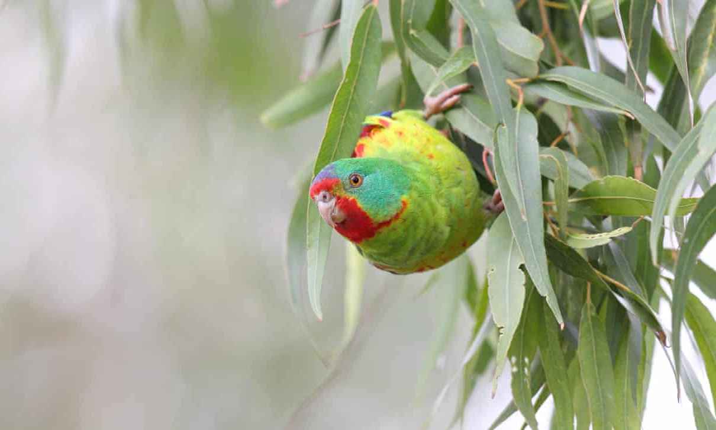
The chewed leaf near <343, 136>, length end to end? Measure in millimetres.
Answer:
Probably 131 mm.
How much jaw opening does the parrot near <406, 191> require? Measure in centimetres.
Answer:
Probably around 7.6 cm.
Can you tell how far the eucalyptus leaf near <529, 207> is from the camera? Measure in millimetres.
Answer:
Depth: 456 mm.
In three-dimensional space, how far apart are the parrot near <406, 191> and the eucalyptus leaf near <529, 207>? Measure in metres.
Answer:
My estimate is 0.068 m.
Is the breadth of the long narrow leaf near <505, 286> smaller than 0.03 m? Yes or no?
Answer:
Yes.
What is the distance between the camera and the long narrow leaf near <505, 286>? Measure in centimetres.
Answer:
That's 46.7 cm.
